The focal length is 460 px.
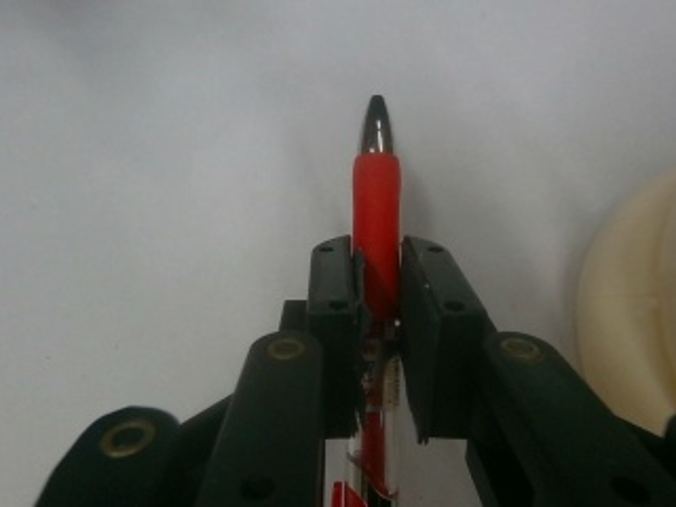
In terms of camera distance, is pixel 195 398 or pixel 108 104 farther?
pixel 108 104

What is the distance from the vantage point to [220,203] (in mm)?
144

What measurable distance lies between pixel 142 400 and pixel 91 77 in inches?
4.39

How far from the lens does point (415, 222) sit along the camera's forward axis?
143mm

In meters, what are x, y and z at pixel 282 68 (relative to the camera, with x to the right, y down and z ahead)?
(-0.020, -0.065, 0.160)

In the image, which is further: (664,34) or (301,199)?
(664,34)

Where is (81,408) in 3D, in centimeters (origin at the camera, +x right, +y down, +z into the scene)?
(-7.1, 4.3, 12.5)

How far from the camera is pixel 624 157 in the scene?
0.151 meters

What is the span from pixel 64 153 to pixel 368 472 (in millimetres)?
136

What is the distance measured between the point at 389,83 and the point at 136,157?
3.48 inches

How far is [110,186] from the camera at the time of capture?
0.477ft

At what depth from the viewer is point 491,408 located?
69 millimetres

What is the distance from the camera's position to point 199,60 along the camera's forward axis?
16.0 cm

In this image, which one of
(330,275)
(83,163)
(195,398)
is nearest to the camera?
(330,275)

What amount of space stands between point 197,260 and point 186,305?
0.045 ft

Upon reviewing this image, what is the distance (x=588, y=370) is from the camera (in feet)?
0.403

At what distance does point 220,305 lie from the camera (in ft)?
0.441
